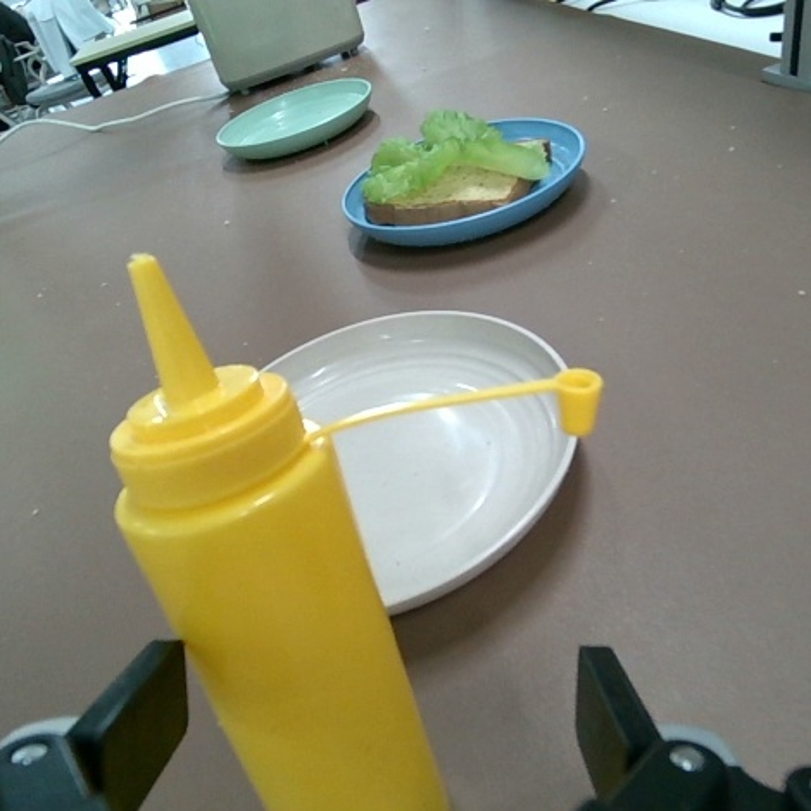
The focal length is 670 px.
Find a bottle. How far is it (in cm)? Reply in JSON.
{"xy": [233, 516], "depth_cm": 11.9}
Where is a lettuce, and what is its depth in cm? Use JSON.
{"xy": [456, 137], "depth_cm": 54.8}
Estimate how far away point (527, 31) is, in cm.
92.8
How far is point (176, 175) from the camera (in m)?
0.833
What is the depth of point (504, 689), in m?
0.231
